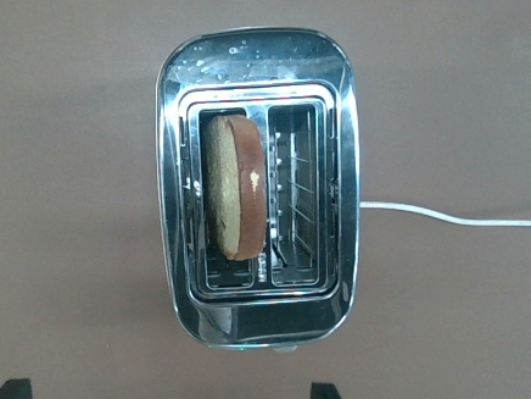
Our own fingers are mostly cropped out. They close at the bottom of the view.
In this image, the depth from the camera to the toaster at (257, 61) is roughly 34.7 centimeters.
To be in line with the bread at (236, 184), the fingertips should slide 3.2 centimeters to the right.
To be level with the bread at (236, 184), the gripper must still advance 16.4 centimeters.
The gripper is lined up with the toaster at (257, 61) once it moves 4.9 centimeters to the right and 15.5 centimeters up.
